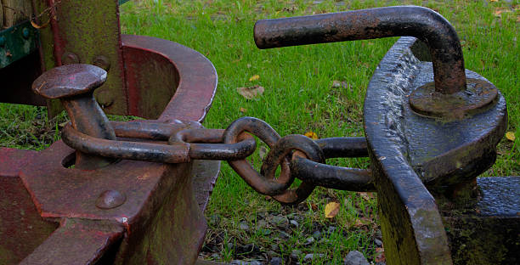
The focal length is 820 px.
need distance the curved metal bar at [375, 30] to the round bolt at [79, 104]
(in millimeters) 324 millimeters
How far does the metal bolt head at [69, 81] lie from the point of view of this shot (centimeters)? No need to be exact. 86 centimeters
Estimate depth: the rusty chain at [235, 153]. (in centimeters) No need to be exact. 88 centimeters
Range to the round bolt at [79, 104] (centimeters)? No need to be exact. 88 centimeters
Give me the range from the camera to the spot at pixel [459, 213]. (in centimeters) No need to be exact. 85 centimeters
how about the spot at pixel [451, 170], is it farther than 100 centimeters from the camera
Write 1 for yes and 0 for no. 0
